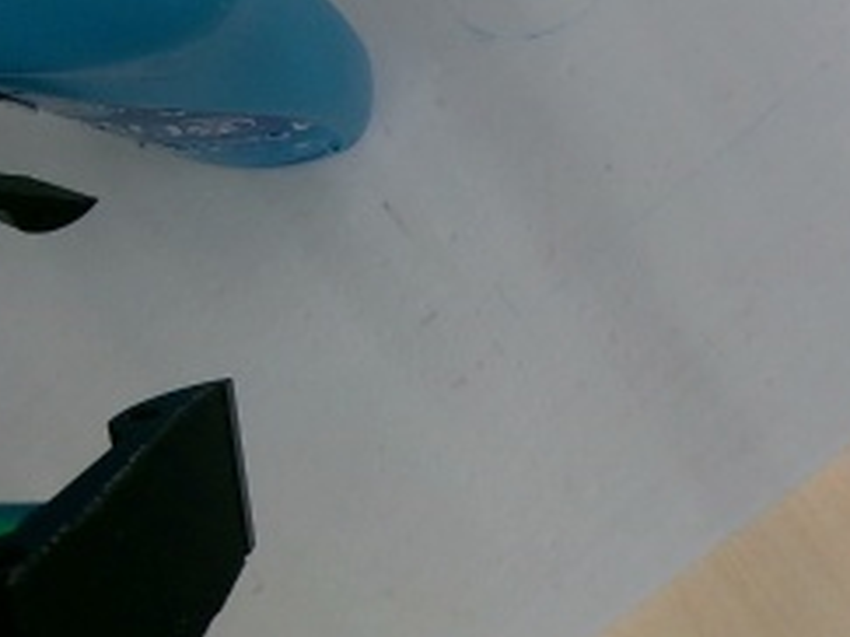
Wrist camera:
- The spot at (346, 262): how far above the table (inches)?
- 0.0 inches.
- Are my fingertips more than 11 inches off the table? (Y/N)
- N.
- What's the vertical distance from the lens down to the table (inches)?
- 11.5 inches.
